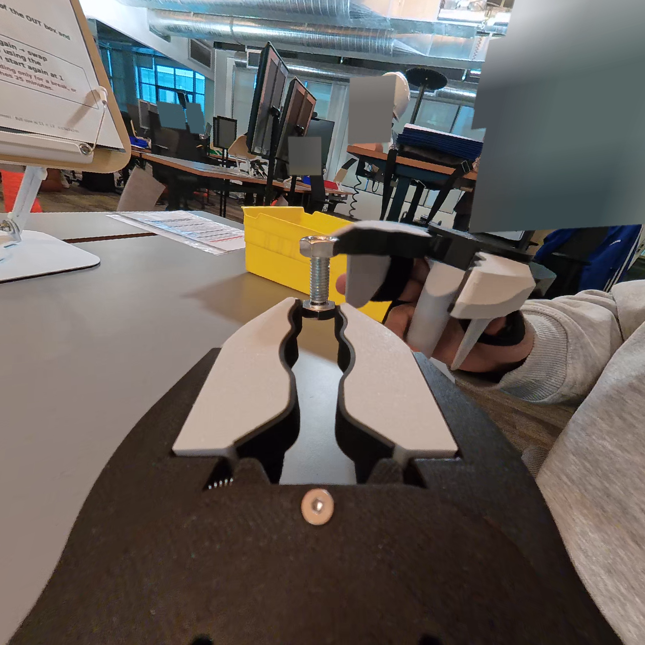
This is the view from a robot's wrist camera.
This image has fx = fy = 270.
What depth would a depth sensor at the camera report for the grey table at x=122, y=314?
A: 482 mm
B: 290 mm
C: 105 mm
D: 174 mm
B
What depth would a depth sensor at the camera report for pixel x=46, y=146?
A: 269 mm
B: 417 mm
A
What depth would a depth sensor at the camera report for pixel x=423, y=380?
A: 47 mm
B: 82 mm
B
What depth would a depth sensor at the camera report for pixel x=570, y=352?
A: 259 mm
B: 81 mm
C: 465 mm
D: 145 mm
A
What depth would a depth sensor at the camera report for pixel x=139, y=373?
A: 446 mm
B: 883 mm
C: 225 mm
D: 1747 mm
C
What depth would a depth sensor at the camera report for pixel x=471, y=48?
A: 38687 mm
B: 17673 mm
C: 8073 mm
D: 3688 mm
D
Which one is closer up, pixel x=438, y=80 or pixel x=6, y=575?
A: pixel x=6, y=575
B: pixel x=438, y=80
A
